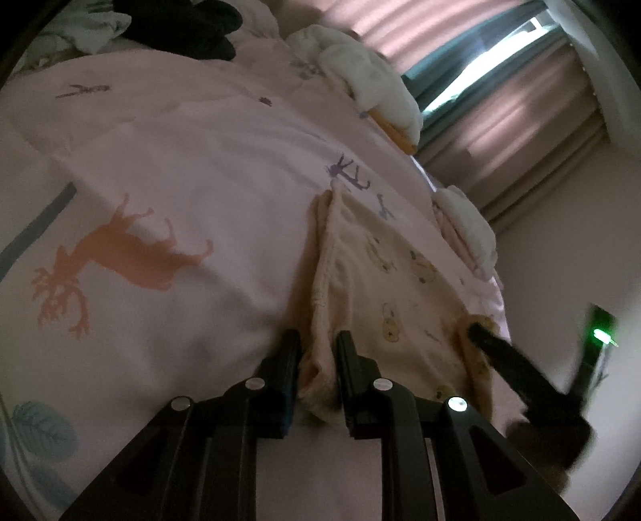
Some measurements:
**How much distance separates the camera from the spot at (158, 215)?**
~9.7 cm

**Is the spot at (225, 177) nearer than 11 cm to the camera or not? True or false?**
False

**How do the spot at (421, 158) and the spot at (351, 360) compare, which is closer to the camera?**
The spot at (351, 360)

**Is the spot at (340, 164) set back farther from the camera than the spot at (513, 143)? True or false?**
False

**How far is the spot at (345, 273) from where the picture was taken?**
~16.3 cm

